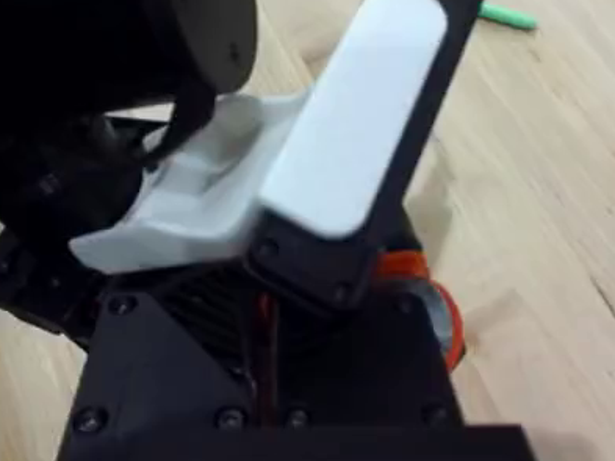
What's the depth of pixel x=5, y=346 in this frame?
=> It's about 39.5 centimeters away.
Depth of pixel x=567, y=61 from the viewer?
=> Approximately 41.6 centimeters.
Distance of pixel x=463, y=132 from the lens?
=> About 40.8 centimeters from the camera.
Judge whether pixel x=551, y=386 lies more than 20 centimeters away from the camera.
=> Yes
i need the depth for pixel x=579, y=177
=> Looks like 39.3 centimeters.
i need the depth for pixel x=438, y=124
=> Depth: 41.1 centimeters.
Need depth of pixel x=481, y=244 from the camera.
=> It's 38.6 centimeters away.
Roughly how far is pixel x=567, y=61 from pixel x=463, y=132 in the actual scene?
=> About 8.9 centimeters.
